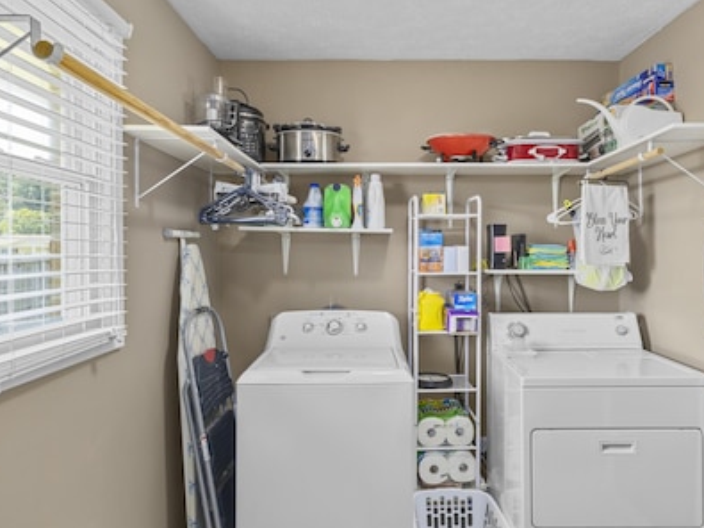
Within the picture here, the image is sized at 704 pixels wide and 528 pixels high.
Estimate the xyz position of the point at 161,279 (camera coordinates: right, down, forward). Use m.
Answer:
(-0.76, 0.06, 2.25)

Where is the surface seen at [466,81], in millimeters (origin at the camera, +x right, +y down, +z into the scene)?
(625, -993, 2957)

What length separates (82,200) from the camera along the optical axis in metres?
1.71

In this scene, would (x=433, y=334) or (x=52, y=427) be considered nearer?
(x=52, y=427)

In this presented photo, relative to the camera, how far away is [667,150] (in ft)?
7.49

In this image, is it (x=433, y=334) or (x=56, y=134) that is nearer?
(x=56, y=134)

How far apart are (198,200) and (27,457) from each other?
1.54 m

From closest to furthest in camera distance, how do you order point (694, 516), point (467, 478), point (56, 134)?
point (56, 134), point (694, 516), point (467, 478)

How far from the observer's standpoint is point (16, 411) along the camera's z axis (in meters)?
1.38

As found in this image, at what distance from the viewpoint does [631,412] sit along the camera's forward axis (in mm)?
2047

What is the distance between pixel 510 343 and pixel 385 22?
163 cm

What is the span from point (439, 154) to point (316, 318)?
1.04m

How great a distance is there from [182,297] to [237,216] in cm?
42

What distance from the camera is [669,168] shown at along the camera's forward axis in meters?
2.42

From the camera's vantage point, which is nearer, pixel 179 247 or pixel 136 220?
pixel 136 220

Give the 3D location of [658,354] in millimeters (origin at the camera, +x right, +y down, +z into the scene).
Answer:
(1470, 430, 2544)

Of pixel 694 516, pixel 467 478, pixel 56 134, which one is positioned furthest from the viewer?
pixel 467 478

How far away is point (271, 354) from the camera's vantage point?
266 centimetres

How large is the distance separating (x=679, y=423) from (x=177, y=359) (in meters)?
2.04

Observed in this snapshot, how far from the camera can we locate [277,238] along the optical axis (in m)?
3.03

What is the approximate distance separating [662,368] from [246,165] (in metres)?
2.02

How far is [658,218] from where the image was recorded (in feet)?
8.32

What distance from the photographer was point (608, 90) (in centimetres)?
293
